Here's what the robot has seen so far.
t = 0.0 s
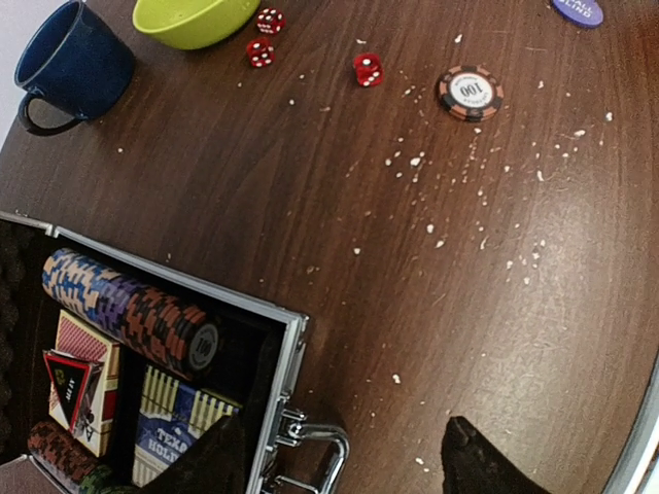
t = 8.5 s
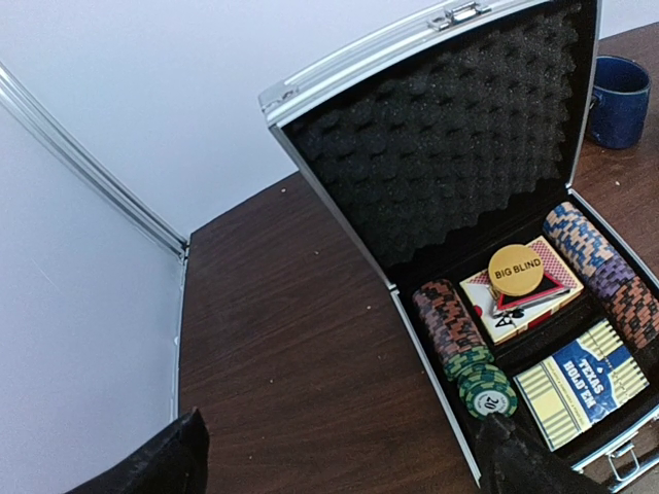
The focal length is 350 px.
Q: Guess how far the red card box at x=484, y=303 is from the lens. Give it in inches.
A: 10.7
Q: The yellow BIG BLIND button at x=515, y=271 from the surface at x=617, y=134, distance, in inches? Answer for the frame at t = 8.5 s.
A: 9.0
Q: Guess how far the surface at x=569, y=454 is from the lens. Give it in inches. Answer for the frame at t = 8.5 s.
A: 6.9
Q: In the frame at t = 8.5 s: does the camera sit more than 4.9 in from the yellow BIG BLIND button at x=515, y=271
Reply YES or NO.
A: YES
